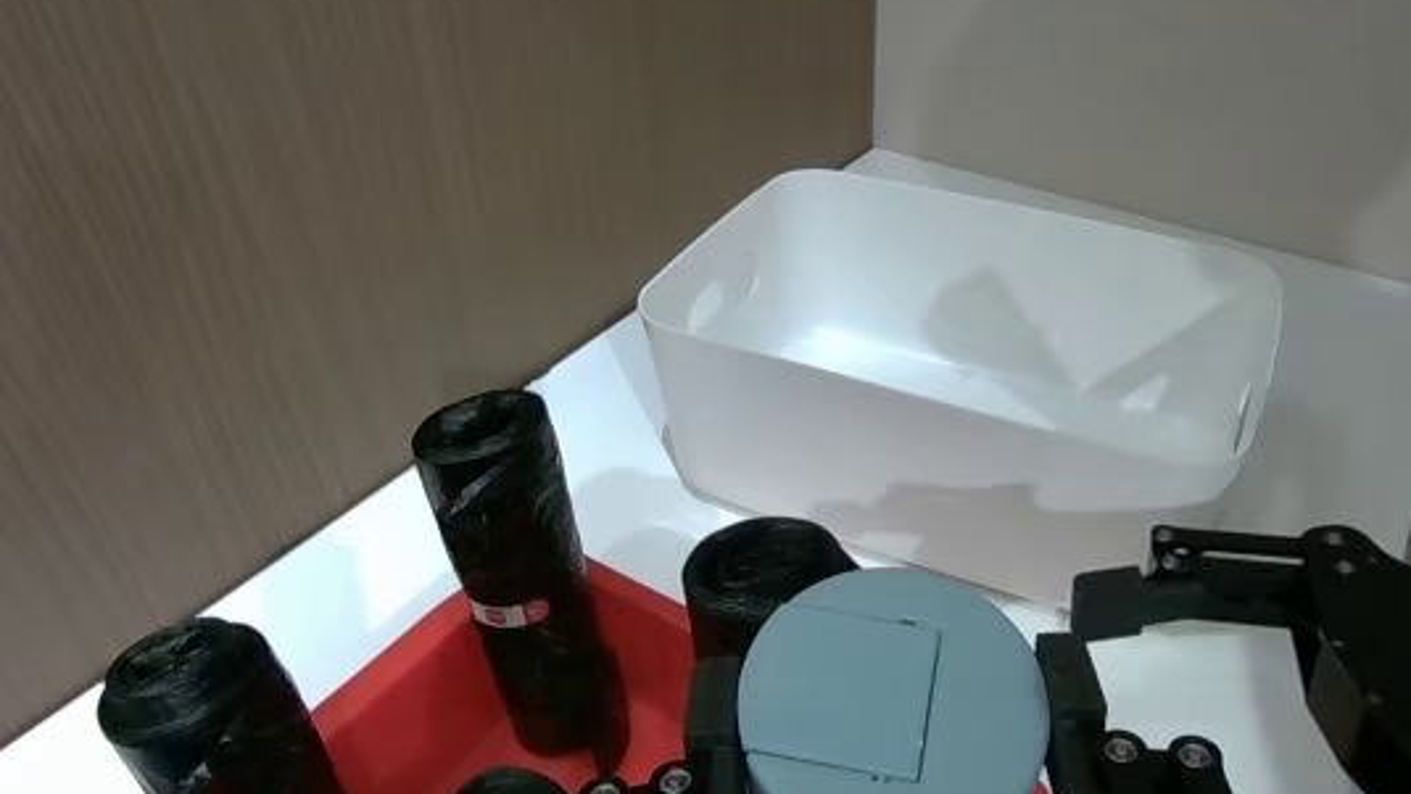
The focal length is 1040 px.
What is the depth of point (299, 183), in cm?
47.8
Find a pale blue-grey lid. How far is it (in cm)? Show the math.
Position in the image: (882, 710)
Edge pixels: (746, 755), (1049, 717)
Size in pixels = sqrt((1049 - 746)^2 + (755 - 717)^2) = 305 px
Actual size ≈ 4.9 cm
Depth = focal length * actual size / size in pixels = 1040 * 4.9 / 305 = 16.7 cm
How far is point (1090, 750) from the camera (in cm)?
16.1
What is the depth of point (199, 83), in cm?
42.6
